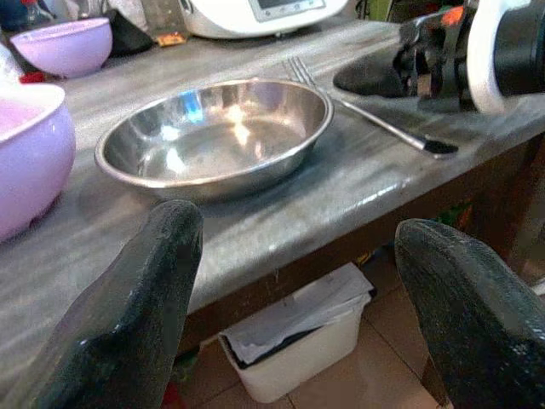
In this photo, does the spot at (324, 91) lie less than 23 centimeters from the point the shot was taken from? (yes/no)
No
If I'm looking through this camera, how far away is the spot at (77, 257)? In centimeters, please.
19.2 centimeters
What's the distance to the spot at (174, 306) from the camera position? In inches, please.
3.1 inches
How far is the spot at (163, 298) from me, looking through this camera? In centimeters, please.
7.0 centimeters
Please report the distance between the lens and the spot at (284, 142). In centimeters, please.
25.2 centimeters
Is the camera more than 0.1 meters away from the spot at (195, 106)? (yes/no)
Yes
